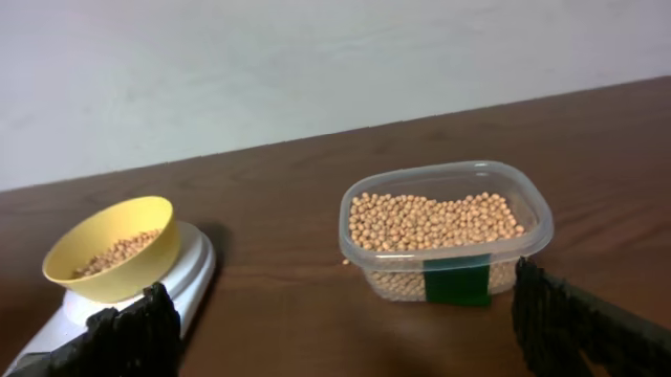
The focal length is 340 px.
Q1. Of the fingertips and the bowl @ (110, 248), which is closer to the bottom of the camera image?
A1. the fingertips

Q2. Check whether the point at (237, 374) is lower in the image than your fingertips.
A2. yes

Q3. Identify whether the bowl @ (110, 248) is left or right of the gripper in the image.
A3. left

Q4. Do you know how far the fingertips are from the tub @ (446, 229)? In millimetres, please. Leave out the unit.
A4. 223

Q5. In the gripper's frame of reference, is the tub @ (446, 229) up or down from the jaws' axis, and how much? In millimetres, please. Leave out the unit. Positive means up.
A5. -85

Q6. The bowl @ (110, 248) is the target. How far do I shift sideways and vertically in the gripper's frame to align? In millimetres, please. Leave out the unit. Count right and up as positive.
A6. [-244, -143]

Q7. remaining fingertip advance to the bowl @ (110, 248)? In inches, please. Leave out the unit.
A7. 9

